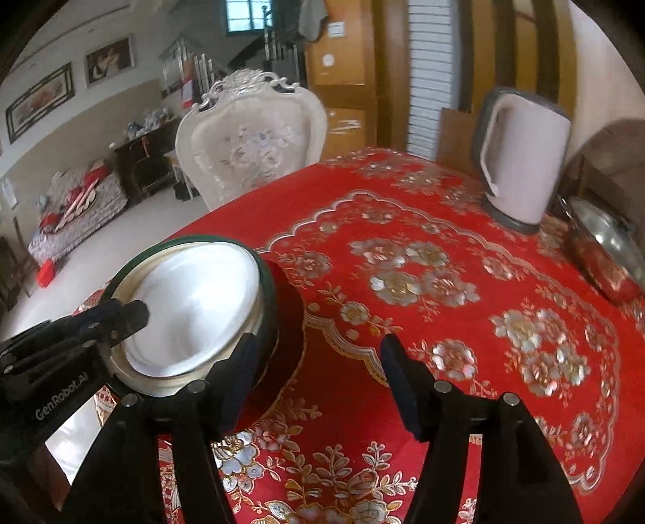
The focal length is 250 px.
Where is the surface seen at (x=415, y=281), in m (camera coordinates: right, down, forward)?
(0.108, 0.009, 0.267)

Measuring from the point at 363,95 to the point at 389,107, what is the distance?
4.76 inches

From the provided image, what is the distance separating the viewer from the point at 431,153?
890 mm

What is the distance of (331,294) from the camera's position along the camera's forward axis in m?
0.26

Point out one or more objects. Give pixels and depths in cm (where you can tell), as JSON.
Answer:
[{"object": "white electric kettle", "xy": [520, 161], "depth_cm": 26.7}, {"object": "green bowl", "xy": [267, 306], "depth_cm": 16.8}, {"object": "white plate", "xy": [198, 302], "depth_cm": 19.8}, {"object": "glass lid", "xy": [608, 250]}]

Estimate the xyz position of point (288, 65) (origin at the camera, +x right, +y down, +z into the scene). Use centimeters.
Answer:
(-41.0, -273.5, 238.4)

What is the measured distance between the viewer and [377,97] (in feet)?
2.64

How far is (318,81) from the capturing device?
2.977 ft

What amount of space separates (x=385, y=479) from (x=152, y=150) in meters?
3.31

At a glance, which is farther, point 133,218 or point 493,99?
point 133,218

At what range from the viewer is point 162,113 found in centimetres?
236.4

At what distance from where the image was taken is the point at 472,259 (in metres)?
0.29

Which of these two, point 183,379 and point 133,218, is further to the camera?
point 133,218

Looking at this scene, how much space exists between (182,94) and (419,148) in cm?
275.1

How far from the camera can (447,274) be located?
0.27 metres

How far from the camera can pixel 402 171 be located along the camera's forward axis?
1.621 feet

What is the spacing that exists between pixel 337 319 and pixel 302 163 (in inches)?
26.22
